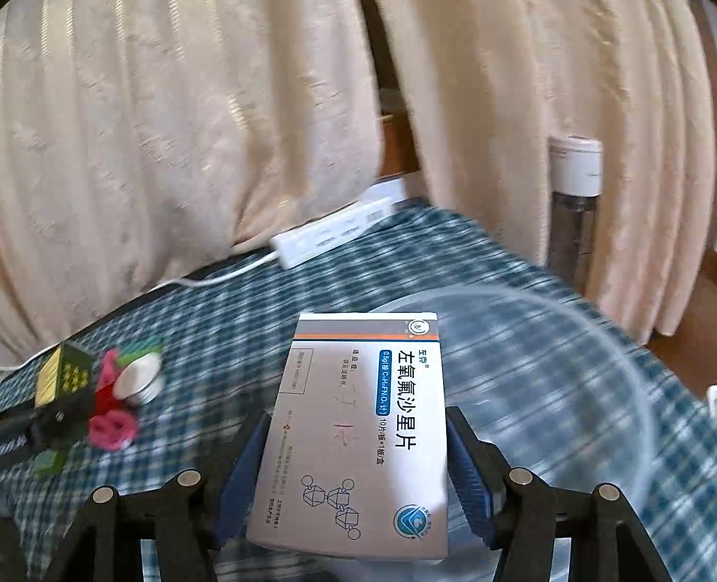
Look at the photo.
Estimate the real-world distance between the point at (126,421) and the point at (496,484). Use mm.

Around 307 mm.

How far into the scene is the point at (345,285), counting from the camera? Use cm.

Around 36.2 cm.

